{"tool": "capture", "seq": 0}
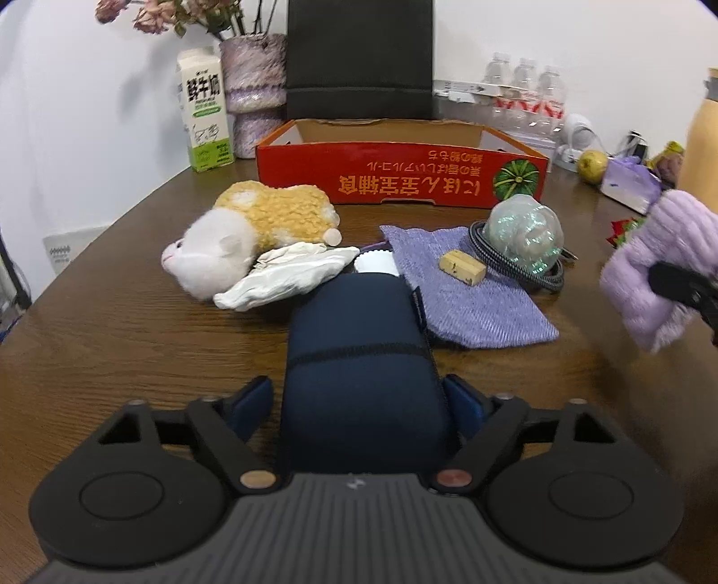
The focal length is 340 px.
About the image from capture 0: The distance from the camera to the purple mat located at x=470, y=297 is 21.8cm.
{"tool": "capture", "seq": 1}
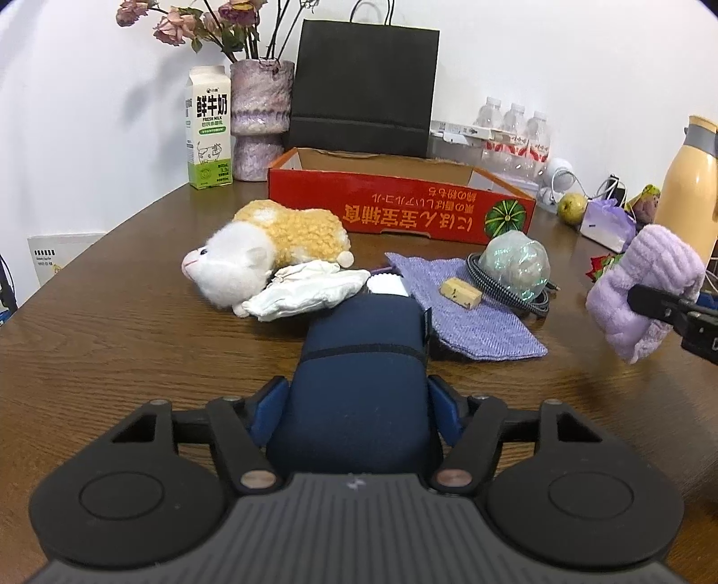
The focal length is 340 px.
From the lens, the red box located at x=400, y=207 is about 36.5cm away.
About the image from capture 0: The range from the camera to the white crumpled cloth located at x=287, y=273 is 18.5cm.
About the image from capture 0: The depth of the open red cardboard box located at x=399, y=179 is 33.4cm.
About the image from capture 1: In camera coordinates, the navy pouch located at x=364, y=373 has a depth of 13.5cm.
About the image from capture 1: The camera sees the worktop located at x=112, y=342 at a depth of 18.9cm.
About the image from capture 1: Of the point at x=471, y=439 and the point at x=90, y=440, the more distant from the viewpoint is the point at x=90, y=440.
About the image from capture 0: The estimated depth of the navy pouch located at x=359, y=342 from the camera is 15.1cm.
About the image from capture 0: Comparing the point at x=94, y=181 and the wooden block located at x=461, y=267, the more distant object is the point at x=94, y=181.
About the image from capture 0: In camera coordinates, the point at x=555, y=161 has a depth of 60.4cm.
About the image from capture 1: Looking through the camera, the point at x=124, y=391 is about 15.5cm away.
